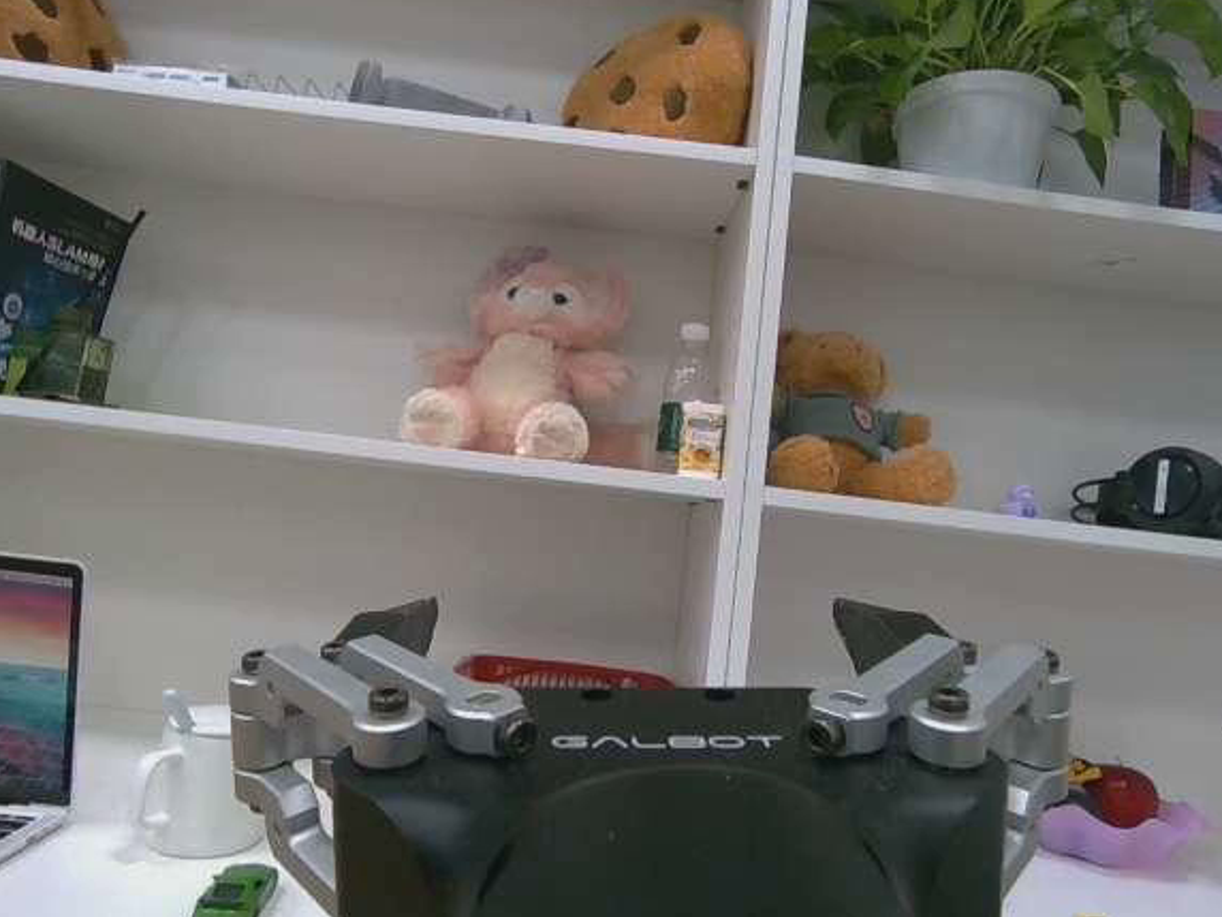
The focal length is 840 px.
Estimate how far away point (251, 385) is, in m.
1.054
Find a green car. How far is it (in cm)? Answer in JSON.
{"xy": [236, 894], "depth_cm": 54.3}
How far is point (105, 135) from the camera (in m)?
0.964
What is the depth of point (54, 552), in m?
1.014
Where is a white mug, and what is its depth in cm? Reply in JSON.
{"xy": [197, 781], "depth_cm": 63.4}
